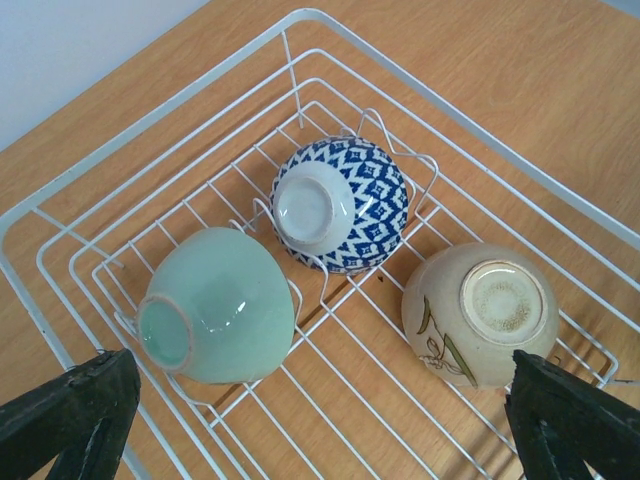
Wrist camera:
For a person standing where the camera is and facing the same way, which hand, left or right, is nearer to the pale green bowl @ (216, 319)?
left
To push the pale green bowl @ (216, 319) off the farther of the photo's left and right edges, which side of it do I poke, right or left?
left
